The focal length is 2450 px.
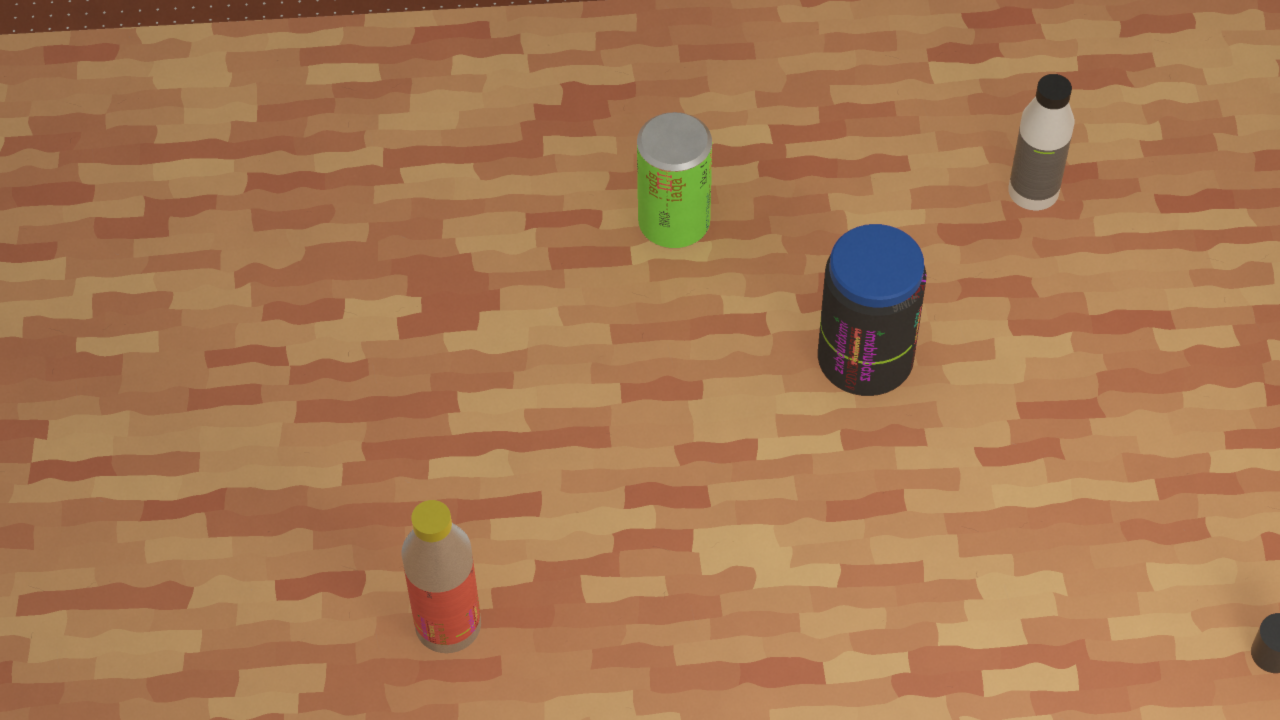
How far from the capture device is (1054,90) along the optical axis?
2139 millimetres

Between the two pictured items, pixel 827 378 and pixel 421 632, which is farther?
pixel 827 378

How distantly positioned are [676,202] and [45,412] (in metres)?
0.582

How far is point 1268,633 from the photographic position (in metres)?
1.967

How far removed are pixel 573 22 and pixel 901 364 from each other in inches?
20.43

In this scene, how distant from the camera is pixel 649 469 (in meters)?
2.100

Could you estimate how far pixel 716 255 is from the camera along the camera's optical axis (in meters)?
2.226

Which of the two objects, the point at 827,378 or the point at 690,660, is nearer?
the point at 690,660

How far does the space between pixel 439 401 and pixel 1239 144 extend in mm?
788

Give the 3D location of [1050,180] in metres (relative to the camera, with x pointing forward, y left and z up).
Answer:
(2.216, -0.371, 0.162)

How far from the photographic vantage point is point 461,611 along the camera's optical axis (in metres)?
1.955

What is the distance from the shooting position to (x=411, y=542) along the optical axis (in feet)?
6.224

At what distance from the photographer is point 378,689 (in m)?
1.987

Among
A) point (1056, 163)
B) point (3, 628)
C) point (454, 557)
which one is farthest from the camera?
point (1056, 163)

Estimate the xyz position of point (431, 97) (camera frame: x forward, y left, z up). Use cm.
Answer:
(233.2, 19.8, 25.0)

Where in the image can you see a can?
[674, 179]

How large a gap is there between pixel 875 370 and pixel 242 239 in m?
0.595

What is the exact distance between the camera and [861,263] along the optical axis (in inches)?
80.14
